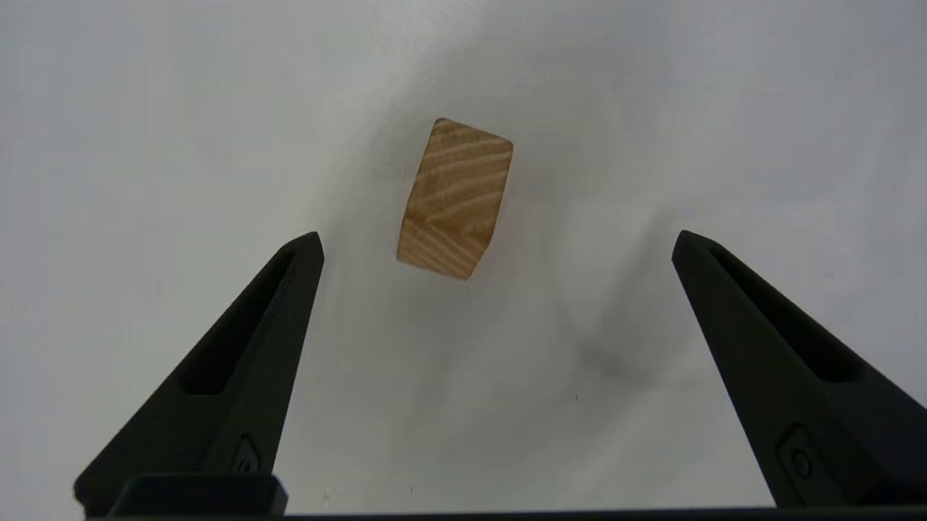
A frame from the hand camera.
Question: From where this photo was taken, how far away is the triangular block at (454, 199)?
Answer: Its depth is about 0.132 meters.

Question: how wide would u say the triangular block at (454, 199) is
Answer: roughly 0.025 meters

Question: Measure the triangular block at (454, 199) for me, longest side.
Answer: Best guess, 0.048 meters.

